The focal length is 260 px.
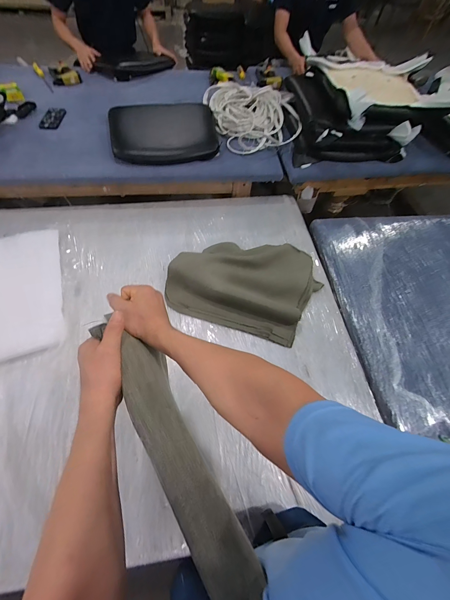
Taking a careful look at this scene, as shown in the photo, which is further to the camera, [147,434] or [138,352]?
[138,352]

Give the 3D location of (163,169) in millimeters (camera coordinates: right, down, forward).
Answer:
(-272, -576, 1147)

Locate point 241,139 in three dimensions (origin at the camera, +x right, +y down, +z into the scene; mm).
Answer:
(71, -687, 1115)

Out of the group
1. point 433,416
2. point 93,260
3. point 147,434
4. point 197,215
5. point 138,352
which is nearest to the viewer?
point 147,434

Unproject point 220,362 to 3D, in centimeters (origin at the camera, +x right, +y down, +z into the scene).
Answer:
(-0.6, 8.4, 35.2)

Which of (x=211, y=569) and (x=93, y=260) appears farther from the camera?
(x=93, y=260)

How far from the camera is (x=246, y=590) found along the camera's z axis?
0.260 meters

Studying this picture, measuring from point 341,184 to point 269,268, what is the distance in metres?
0.650

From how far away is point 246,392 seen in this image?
12.86 inches

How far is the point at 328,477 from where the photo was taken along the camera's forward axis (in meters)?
0.219

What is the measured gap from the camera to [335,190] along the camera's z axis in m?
1.230

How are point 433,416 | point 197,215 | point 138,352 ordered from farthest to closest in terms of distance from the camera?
1. point 197,215
2. point 433,416
3. point 138,352

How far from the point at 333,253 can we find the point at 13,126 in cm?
149.9

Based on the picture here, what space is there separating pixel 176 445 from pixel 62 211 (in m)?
1.150

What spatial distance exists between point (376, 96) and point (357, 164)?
23.9cm

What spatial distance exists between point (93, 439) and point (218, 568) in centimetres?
19.5

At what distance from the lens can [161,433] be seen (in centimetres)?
32.8

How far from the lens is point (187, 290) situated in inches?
35.12

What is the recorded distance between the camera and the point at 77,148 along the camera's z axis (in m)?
1.118

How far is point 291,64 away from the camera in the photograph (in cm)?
150.8

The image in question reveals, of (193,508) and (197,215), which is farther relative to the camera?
(197,215)

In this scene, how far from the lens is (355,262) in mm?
1015

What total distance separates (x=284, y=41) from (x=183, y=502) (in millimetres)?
2125
